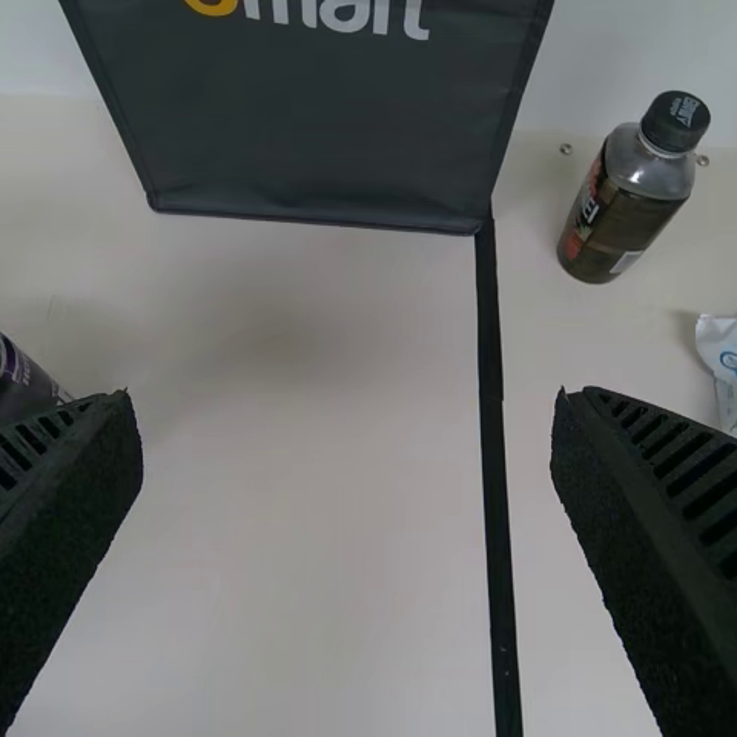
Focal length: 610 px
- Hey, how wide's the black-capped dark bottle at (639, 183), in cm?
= 7
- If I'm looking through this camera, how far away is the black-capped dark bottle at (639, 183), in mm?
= 418
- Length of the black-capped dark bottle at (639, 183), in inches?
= 6
